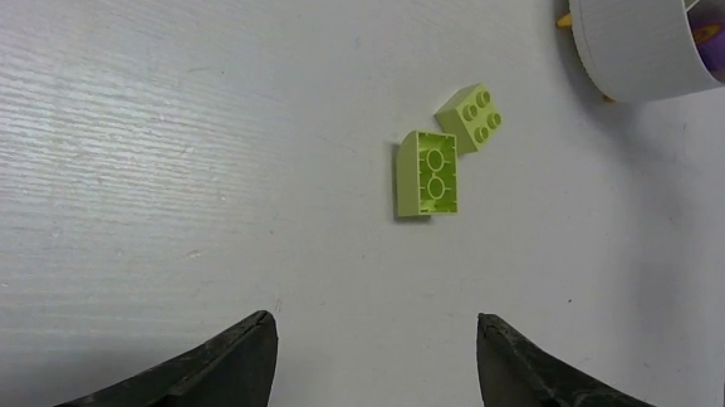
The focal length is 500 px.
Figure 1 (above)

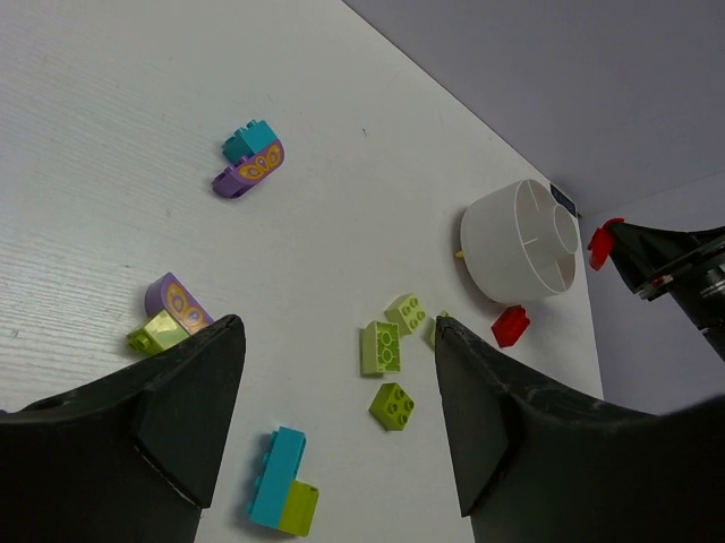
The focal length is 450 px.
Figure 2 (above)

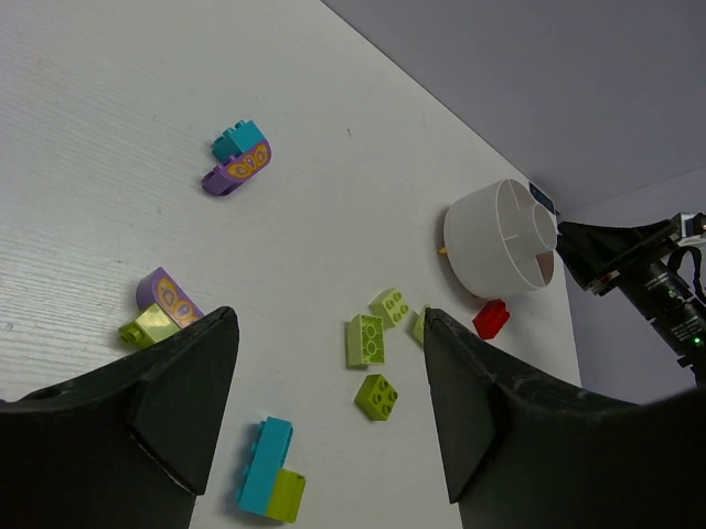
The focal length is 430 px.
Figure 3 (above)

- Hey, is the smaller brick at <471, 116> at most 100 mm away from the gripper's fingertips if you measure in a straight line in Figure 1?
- no
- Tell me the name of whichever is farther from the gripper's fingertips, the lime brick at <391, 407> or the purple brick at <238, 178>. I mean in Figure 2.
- the lime brick
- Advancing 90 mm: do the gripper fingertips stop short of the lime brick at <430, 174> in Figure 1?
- yes
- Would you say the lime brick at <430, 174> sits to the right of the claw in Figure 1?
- yes
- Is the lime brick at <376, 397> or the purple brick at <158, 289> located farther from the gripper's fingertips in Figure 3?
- the lime brick
